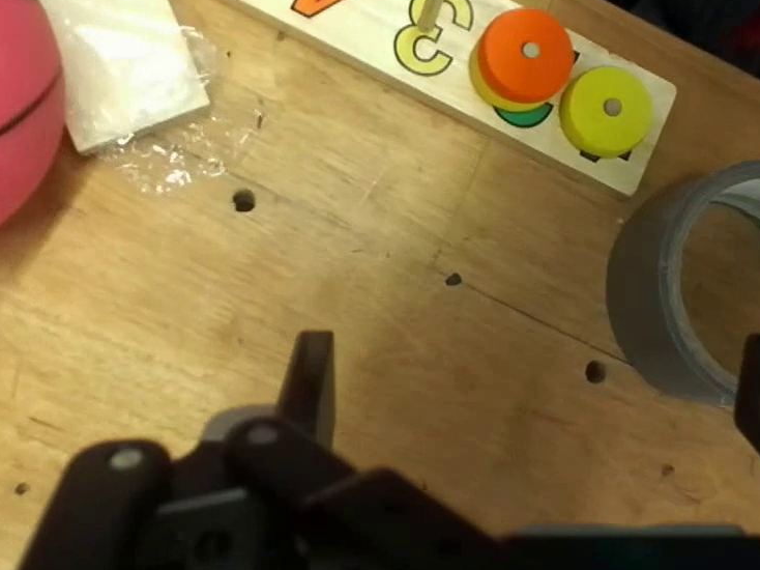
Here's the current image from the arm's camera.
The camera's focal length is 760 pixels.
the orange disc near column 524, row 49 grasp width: 37 mm.
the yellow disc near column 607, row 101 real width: 36 mm.
